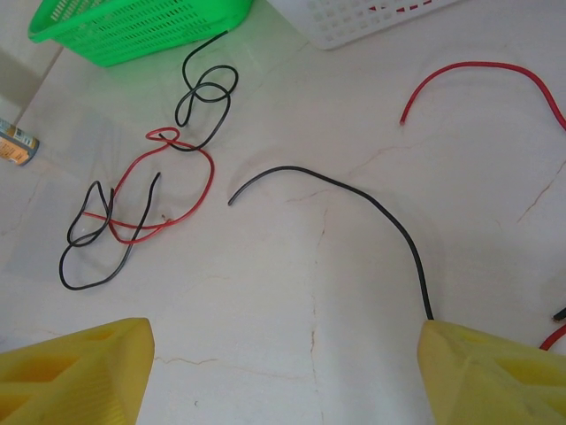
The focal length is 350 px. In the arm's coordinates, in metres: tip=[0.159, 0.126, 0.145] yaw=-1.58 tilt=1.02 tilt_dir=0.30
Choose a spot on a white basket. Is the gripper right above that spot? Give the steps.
White basket: at (331, 22)
Spot straight below the gripper: (386, 366)
Gap right in the picture ≈ -0.005 m
Gap up in the picture ≈ 0.264 m
Picture right, in the arm's axes = (cos(yaw), sin(yaw)) = (cos(-1.58), sin(-1.58)) = (-0.009, -1.000)
Picture up, in the arm's axes = (-sin(yaw), cos(yaw)) = (1.000, -0.009)
Move = gap right × picture right + gap up × picture up = -0.005 × (-0.009, -1.000) + 0.264 × (1.000, -0.009) = (0.264, 0.003) m
Goal = tip + move = (0.159, 0.126) + (0.264, 0.003) = (0.423, 0.129) m
Length of the move = √(0.264² + 0.003²) = 0.264 m
Lined up (within 0.02 m)? 0.264 ≥ 0.02, so no
